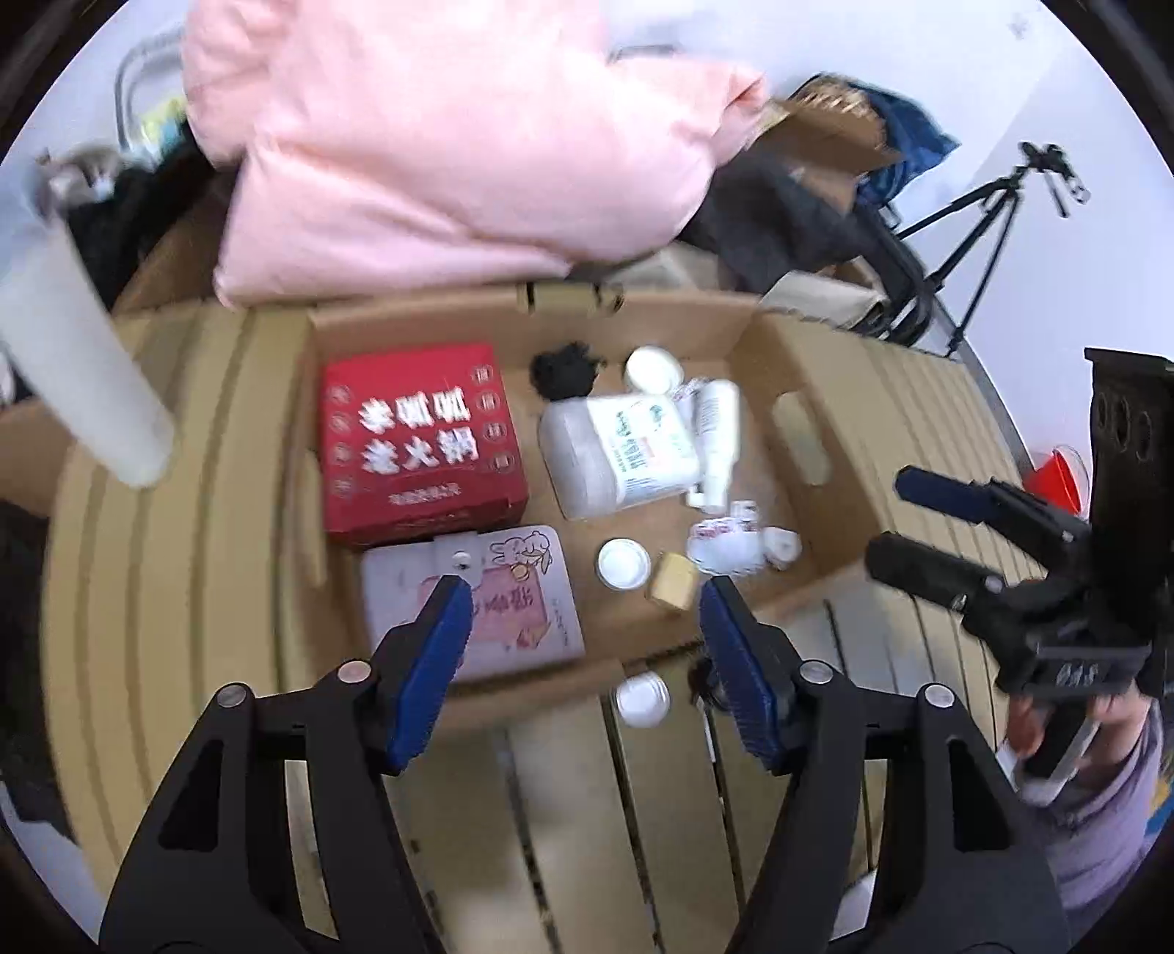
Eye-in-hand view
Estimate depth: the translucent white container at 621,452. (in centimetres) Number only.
24.0
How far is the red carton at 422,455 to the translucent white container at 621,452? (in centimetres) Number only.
10.5
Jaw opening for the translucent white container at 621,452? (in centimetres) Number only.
8.5
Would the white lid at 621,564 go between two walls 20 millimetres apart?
no
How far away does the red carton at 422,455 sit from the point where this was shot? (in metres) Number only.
0.222
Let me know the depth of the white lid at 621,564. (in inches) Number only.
9.7
